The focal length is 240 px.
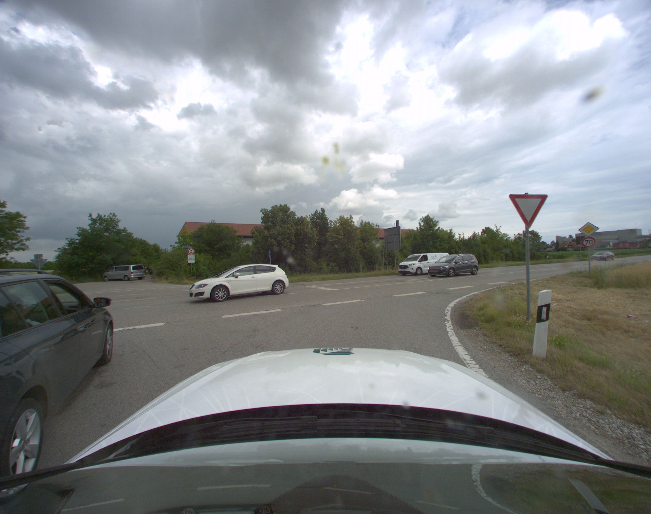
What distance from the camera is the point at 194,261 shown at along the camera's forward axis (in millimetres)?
24061

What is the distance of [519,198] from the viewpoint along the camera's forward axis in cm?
528

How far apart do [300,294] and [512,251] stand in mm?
50131

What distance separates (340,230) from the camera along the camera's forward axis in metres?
31.3

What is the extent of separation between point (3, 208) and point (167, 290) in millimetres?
17672

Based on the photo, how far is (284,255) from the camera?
2691cm

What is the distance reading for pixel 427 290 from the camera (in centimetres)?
1023

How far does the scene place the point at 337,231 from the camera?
32.3 metres

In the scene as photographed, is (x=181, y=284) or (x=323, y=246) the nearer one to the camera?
(x=181, y=284)

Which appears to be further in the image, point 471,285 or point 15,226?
point 15,226

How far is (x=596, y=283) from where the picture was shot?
37.7 ft

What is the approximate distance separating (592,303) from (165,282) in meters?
29.7

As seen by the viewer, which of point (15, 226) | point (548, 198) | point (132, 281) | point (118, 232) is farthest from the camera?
point (118, 232)

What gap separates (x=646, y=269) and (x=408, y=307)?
12.5 metres

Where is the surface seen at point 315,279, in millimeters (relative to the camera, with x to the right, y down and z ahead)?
(-1223, 1963, 19805)

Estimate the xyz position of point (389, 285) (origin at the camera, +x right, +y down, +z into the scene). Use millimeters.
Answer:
(3260, 1604, 13386)

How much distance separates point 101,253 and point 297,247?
26.7 metres

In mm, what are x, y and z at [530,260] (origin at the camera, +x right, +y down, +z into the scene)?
(33263, 780, 40400)

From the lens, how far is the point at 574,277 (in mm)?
13179

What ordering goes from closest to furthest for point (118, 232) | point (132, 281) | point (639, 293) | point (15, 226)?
1. point (639, 293)
2. point (15, 226)
3. point (132, 281)
4. point (118, 232)

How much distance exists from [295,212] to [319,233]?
7.90 meters

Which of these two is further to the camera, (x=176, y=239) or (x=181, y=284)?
(x=176, y=239)

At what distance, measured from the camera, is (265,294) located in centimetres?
1127
